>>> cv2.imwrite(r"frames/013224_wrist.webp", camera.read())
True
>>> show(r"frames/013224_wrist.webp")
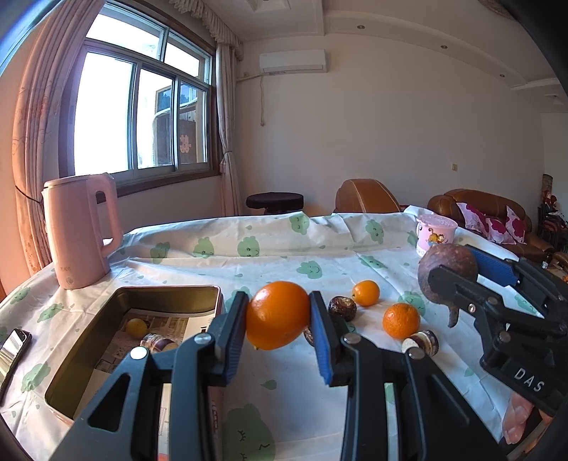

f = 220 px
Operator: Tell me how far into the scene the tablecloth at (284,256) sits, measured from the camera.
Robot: About 42.3 centimetres from the camera.
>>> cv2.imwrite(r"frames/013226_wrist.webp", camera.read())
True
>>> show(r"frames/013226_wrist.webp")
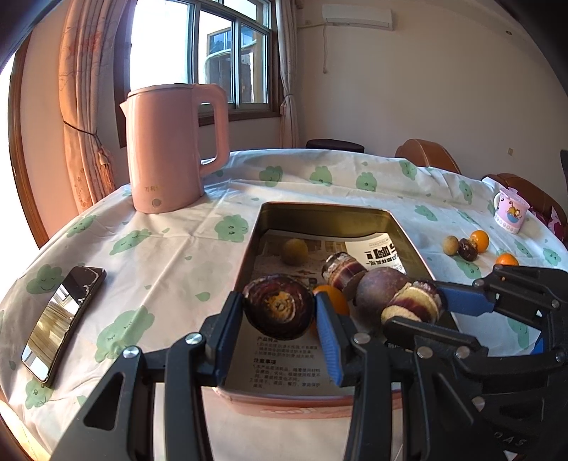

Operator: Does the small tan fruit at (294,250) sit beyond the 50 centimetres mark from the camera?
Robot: No.
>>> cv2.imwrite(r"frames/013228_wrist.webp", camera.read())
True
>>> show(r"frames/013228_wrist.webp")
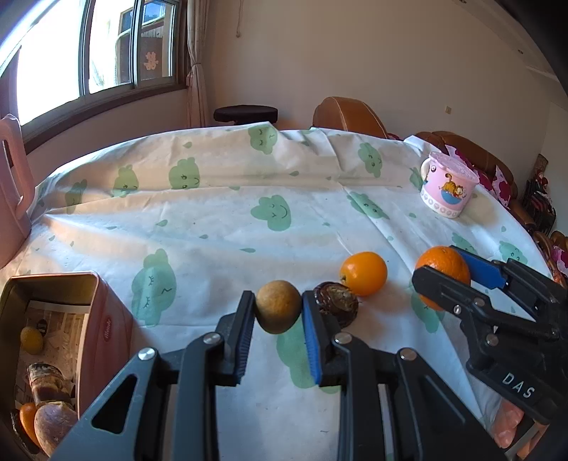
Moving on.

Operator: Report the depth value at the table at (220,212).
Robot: The table at (220,212) sits about 23.1 centimetres away.
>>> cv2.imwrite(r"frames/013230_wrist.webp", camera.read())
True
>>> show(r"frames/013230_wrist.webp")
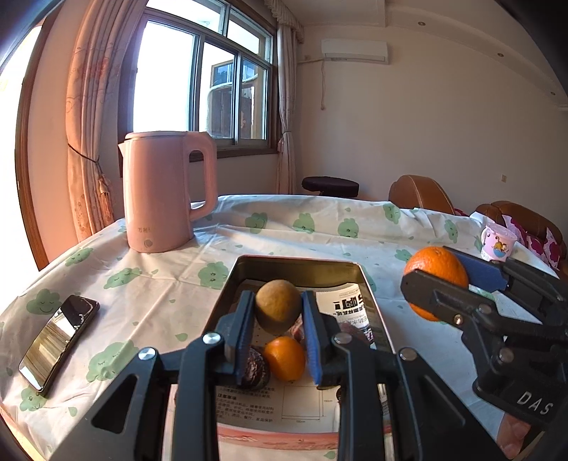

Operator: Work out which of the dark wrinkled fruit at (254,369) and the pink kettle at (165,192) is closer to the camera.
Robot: The dark wrinkled fruit, I think.
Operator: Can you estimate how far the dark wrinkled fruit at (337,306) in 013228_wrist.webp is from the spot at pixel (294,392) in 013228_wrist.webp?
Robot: About 6.2 centimetres apart.
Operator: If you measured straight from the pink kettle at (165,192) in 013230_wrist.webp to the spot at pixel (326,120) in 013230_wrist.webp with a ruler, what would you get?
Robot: I get 245.8 centimetres.
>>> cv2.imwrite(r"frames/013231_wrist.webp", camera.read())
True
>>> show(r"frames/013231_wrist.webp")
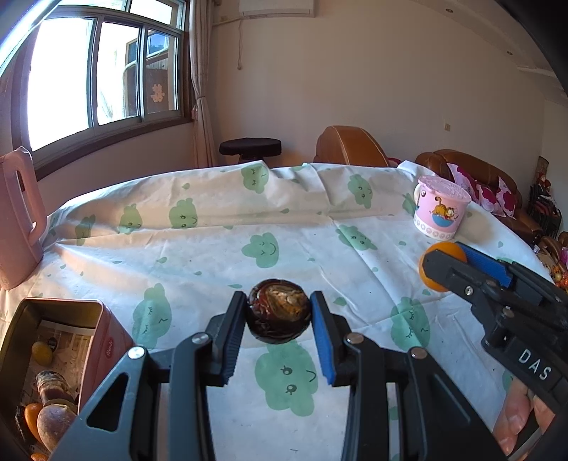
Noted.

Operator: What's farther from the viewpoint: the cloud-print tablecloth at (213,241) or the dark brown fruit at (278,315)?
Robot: The cloud-print tablecloth lies farther out.
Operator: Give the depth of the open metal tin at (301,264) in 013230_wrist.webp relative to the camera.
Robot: Close to 26.2 centimetres.
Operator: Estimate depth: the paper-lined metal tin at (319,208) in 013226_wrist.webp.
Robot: About 23.7 centimetres from the camera.
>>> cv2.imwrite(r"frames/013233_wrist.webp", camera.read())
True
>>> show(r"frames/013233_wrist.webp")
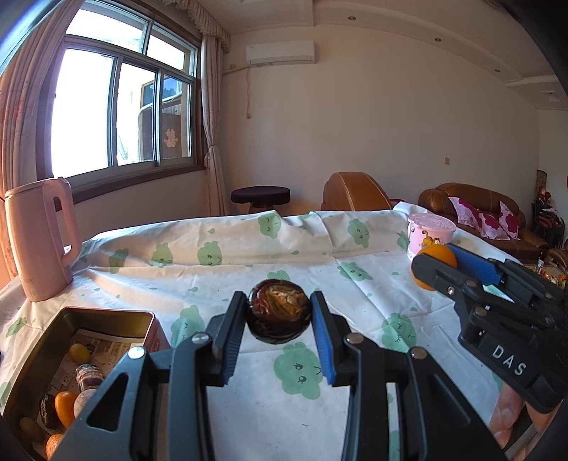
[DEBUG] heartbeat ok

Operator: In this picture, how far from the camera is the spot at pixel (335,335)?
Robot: I'd estimate 8.0 centimetres.
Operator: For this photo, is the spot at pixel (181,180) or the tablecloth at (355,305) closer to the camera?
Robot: It's the tablecloth at (355,305).
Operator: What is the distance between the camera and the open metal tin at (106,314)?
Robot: The open metal tin at (106,314) sits about 17.3 centimetres away.
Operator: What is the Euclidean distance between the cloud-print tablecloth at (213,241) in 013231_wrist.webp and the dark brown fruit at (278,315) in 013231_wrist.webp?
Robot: I'd say 19.1 centimetres.
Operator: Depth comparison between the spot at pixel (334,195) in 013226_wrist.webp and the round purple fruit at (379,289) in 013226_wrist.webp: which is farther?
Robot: The spot at pixel (334,195) in 013226_wrist.webp, I'd say.
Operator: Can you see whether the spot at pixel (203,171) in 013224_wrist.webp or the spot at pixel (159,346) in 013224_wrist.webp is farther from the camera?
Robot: the spot at pixel (203,171) in 013224_wrist.webp
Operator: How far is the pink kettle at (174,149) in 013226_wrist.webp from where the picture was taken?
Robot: It's 29.3 centimetres away.
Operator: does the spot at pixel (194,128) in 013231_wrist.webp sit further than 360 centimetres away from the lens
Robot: No.
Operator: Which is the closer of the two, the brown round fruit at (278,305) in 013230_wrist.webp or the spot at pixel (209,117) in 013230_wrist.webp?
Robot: The brown round fruit at (278,305) in 013230_wrist.webp sits closer.
